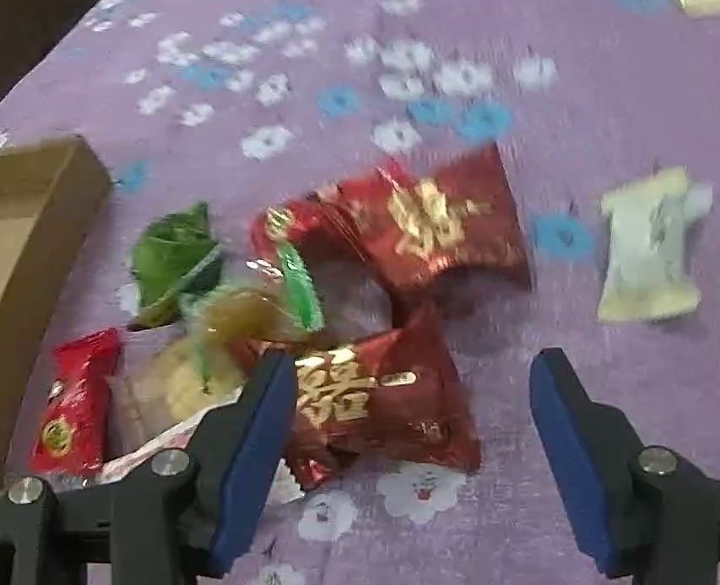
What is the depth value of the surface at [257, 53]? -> 29.6 cm
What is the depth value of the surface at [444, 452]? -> 14.7 cm
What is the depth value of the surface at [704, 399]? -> 13.2 cm
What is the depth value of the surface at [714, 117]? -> 17.8 cm
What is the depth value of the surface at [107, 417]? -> 18.7 cm
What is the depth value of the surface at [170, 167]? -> 26.1 cm
